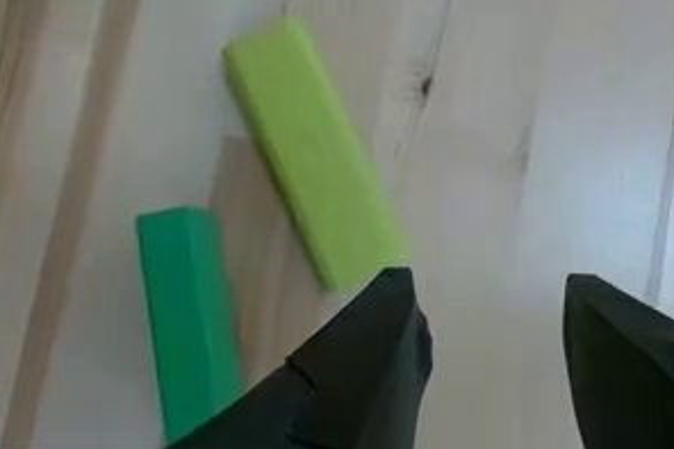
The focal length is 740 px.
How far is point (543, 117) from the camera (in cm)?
22.0
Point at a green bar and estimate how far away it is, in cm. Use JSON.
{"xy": [187, 320], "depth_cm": 18.2}
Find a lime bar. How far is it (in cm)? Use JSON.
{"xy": [315, 149], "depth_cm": 20.3}
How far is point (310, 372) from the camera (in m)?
0.07
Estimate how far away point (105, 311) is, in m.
0.21
